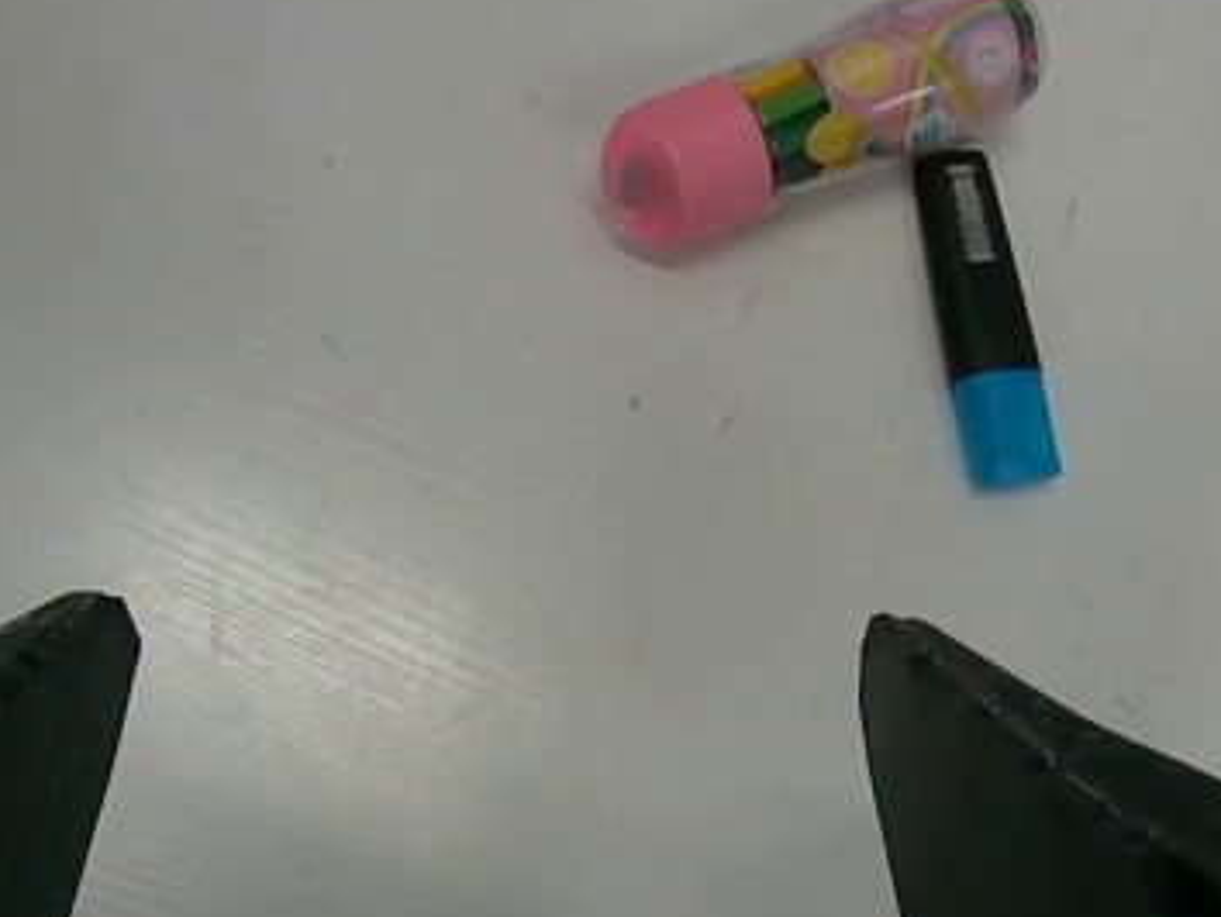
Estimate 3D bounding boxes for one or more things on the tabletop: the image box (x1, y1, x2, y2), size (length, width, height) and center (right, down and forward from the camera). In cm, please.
black and blue marker: [911, 152, 1062, 490]; [10.4, 2.6, 1.6]; [10.9, -4.1, 41.3] cm

